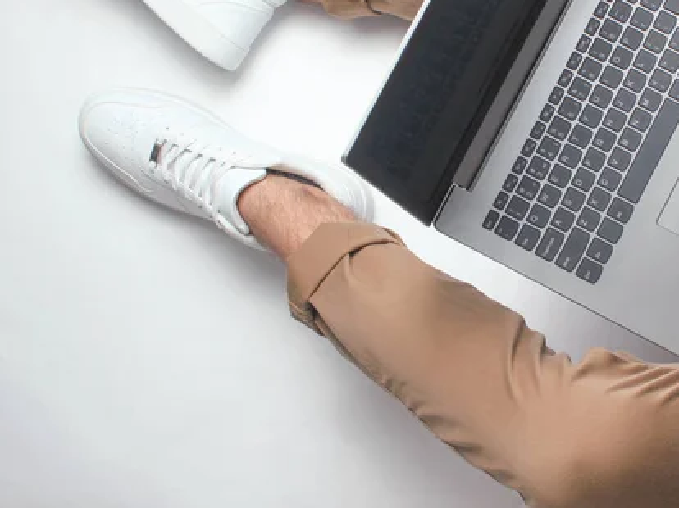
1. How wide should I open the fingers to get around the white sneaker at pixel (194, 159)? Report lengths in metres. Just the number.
0.10
